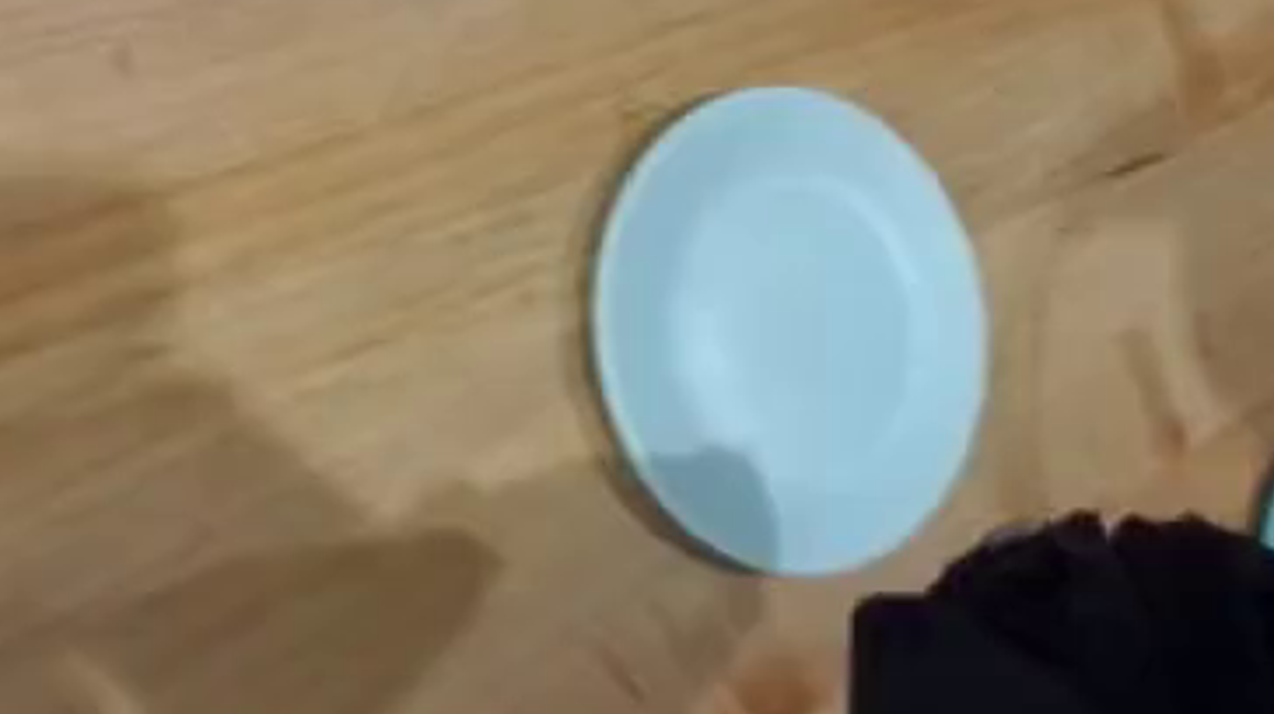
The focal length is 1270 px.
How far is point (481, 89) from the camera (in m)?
0.260
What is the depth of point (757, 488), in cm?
29.6
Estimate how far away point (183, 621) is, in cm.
22.3
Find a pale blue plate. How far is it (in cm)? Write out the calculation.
Location: (792, 327)
Opposite edges: (789, 89), (789, 572)
Apparent span = 572 − 89 = 483 px
Real span ≈ 11.3 cm
Distance from the camera = focal length × real span ÷ apparent span = 1270 × 11.3 ÷ 483 = 29.7 cm
